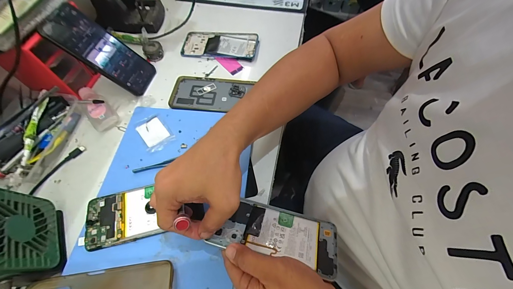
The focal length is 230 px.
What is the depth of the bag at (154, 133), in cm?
39.2
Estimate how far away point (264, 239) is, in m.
0.287
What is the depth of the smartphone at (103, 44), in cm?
41.4
